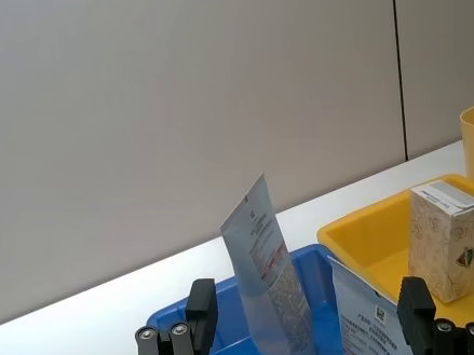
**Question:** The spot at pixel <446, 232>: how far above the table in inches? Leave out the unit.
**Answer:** 3

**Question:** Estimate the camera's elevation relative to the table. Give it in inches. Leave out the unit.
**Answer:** 12

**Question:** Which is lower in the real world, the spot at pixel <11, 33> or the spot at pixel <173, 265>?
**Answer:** spot at pixel <173, 265>

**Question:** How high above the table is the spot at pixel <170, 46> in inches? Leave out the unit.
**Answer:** 9

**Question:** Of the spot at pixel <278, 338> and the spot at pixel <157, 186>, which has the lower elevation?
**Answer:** spot at pixel <278, 338>

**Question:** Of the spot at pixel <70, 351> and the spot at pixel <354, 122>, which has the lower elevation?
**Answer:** spot at pixel <70, 351>

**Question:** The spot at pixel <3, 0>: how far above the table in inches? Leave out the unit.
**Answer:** 12

